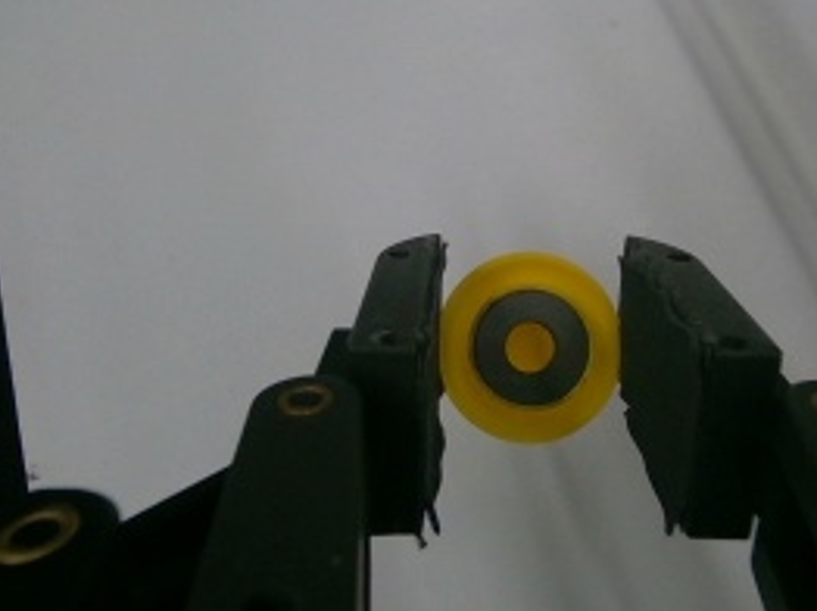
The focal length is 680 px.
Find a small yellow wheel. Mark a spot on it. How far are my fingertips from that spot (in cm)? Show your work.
Where the fingertips would meet: at (517, 279), depth: about 11.2 cm
Small yellow wheel: at (531, 325), depth: about 8.7 cm
Forward = object depth - fingertip depth = 8.7 - 11.2 = -2.5 cm
Right of the fingertips: about 0.0 cm
Down from the fingertips: about 0.4 cm
Distance = sqrt(forward^2 + right^2 + down^2) = sqrt((-2.5)^2 + 0.0^2 + 0.4^2) = 2.5 cm
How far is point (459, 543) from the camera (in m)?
0.143
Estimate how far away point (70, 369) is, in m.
0.166
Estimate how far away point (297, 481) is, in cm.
5.7
